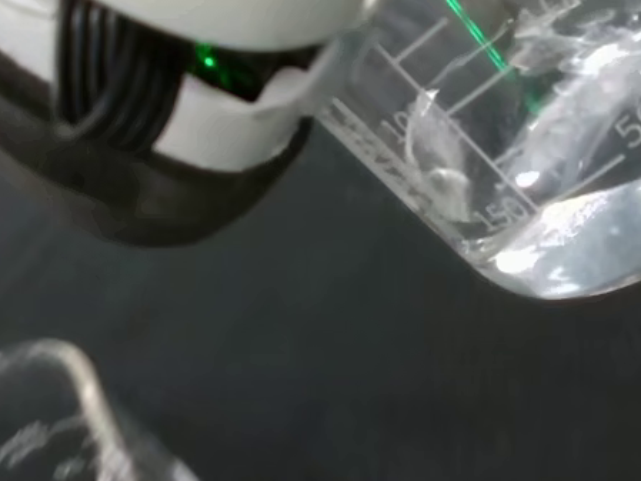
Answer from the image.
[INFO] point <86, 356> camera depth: 15.1 in
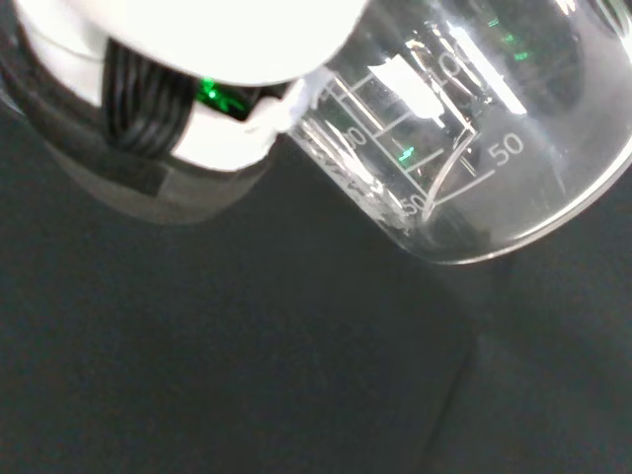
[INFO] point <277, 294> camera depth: 10.3 in
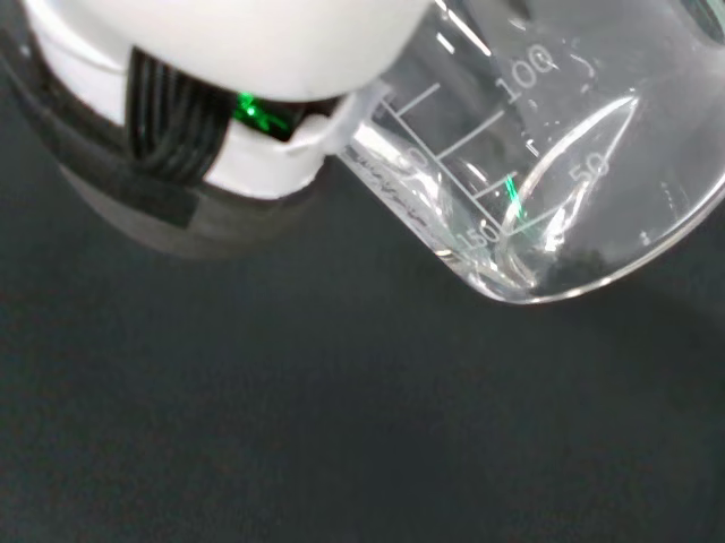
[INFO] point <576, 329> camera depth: 9.7 in
